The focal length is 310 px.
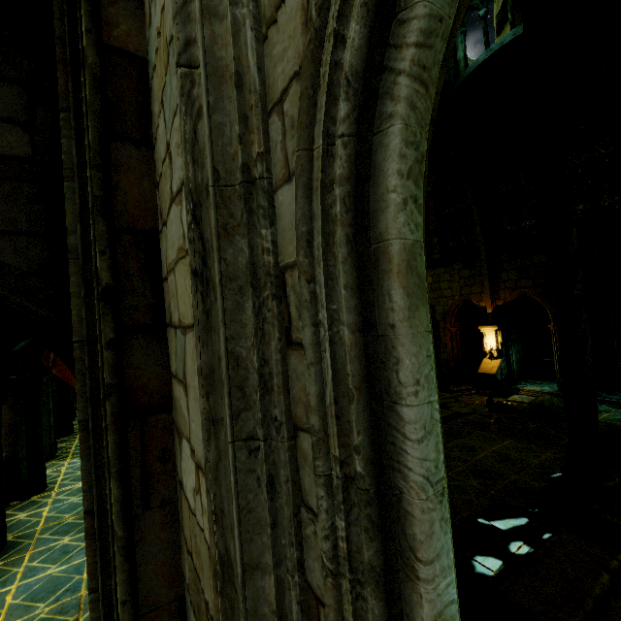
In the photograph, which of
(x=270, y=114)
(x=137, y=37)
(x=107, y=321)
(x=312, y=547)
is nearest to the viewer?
(x=312, y=547)

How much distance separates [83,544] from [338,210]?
8605 mm

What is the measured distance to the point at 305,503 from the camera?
4.30 ft

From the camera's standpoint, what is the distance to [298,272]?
1.15 m

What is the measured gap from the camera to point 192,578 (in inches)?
75.5

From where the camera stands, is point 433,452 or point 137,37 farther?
point 137,37

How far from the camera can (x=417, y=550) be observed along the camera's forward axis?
990mm

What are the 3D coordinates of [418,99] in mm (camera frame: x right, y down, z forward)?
(338, -659, 970)

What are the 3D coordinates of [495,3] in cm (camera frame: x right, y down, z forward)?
(1012, -1681, 1700)

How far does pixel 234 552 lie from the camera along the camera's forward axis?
1.36m

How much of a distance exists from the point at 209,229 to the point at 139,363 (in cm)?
136

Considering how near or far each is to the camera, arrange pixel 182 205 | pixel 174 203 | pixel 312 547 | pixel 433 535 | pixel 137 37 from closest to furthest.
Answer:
pixel 433 535
pixel 312 547
pixel 182 205
pixel 174 203
pixel 137 37

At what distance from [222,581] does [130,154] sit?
2.69m

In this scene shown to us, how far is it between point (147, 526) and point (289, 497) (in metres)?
1.53

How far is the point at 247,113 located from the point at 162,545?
2820 mm

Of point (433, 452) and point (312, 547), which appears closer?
point (433, 452)

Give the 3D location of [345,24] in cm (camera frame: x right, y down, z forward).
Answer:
(11, -89, 97)

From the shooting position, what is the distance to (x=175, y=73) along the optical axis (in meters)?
1.56

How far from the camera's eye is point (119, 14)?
2.33m

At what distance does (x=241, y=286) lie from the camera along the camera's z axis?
1416 mm

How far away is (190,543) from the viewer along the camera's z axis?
191 cm

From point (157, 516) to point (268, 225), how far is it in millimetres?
2229

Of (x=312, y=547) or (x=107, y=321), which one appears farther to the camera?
(x=107, y=321)
